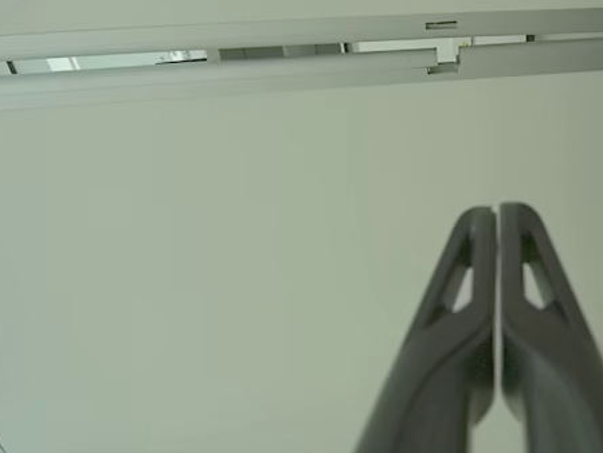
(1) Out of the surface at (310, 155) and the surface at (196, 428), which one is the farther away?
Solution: surface at (196, 428)
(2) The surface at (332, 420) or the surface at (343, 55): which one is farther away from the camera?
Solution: surface at (332, 420)
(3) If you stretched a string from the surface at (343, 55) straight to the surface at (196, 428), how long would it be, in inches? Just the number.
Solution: 27.3
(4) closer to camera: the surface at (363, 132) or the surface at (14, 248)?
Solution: surface at (363, 132)
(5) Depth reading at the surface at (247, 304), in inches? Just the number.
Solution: 39.5
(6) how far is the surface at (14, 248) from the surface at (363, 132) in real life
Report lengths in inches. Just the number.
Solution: 19.4
